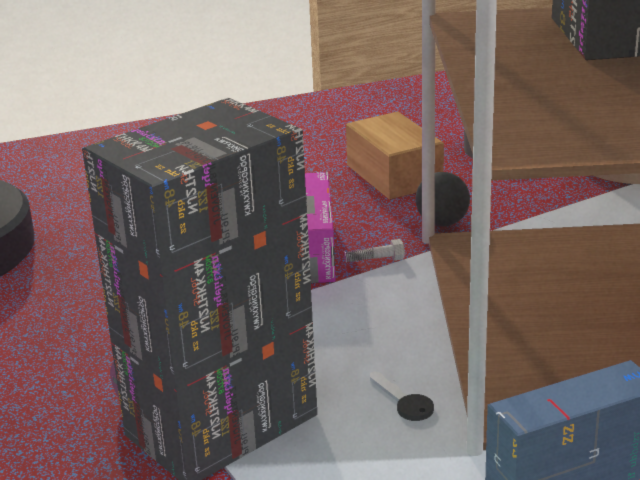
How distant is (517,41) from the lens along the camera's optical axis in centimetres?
72.5

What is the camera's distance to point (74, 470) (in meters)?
0.655

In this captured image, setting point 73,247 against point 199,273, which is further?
point 73,247

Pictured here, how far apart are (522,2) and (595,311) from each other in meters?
1.746

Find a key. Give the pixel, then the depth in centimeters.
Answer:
(405, 402), 68.6 centimeters

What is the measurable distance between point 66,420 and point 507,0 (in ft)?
6.139

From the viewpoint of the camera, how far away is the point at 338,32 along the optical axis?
7.577 feet

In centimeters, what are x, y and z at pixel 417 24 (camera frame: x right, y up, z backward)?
(19.1, 42.2, -235.6)

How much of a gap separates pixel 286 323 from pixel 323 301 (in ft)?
0.505

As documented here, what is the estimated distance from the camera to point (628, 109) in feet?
2.058

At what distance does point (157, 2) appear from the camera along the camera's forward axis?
13.441 feet

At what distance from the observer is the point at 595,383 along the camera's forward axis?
0.585 meters

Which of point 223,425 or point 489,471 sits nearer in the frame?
point 489,471

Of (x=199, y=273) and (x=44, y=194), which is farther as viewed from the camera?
(x=44, y=194)

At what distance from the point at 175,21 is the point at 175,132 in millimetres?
3398

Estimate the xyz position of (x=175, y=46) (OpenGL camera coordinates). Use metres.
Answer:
(-0.444, 0.595, -3.698)

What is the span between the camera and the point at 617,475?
595mm

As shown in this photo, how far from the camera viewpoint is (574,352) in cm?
71.9

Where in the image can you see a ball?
(447, 199)
